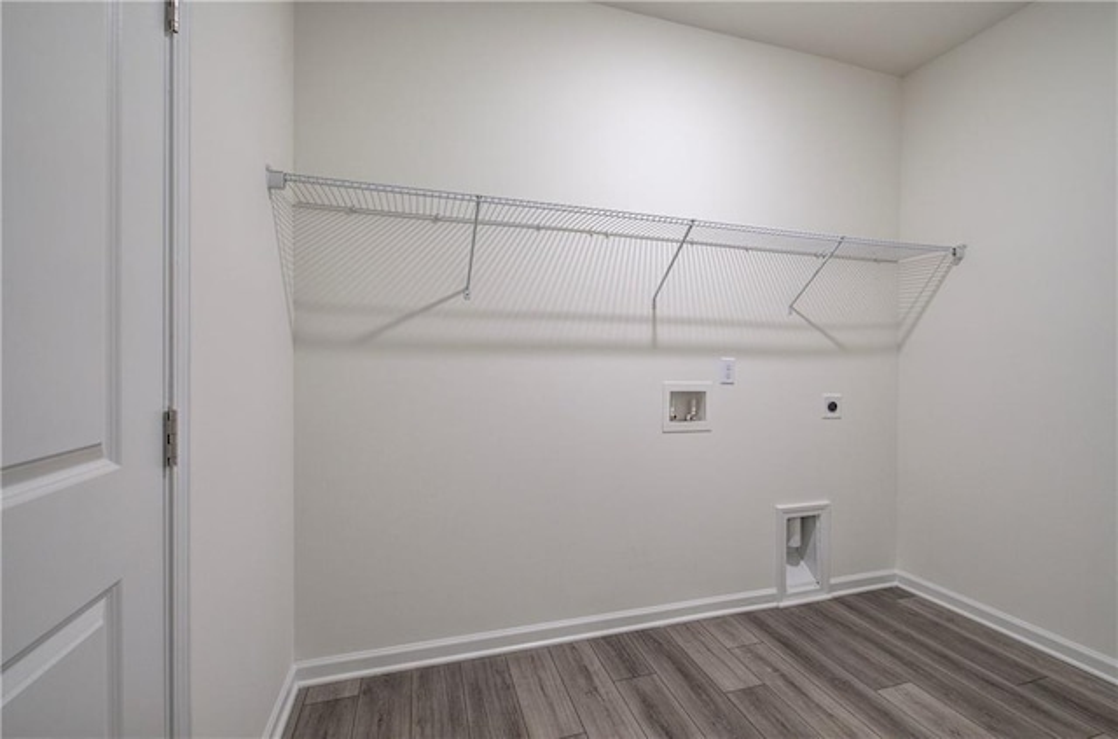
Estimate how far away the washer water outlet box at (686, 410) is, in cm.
198.6
